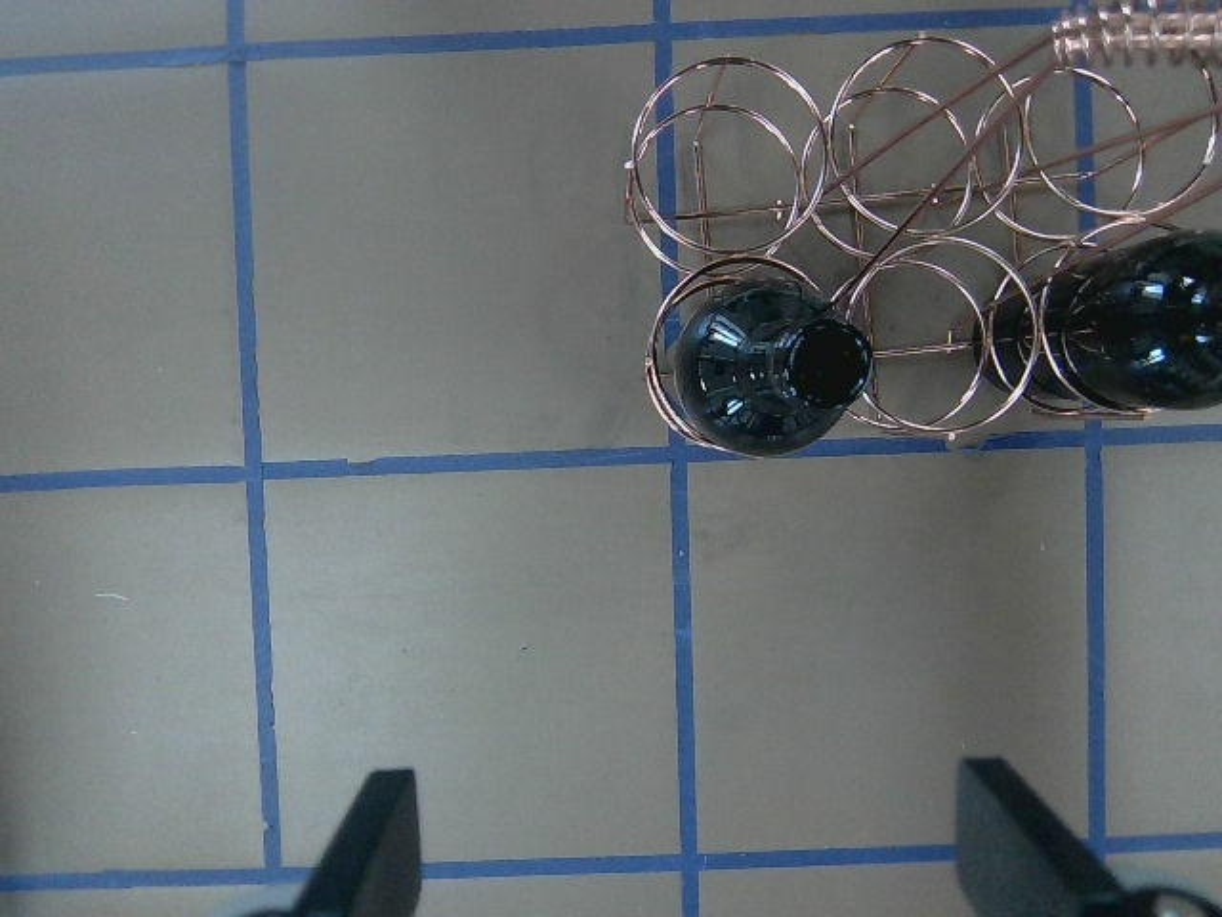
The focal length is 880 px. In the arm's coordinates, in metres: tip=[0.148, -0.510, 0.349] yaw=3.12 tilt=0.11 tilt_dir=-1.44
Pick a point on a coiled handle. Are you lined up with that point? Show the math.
Coiled handle: pixel (1186, 33)
Going straight down, the gripper lands at: (650, 569)
Error right in the image ≈ 0.110 m
Error up in the image ≈ 0.146 m
Image right, in the arm's axes = (cos(yaw), sin(yaw)) = (cos(3.12), sin(3.12)) = (-1.000, 0.022)
Image up, in the arm's axes = (-sin(yaw), cos(yaw)) = (-0.022, -1.000)
Move = error right × image right + error up × image up = 0.110 × (-1.000, 0.022) + 0.146 × (-0.022, -1.000) = (-0.113, -0.144) m
Goal = tip + move = (0.148, -0.510) + (-0.113, -0.144) = (0.035, -0.654) m
Length of the move = √((-0.113)² + (-0.144)²) = 0.183 m
Lined up (within 0.02 m)? 0.183 ≥ 0.02, so no
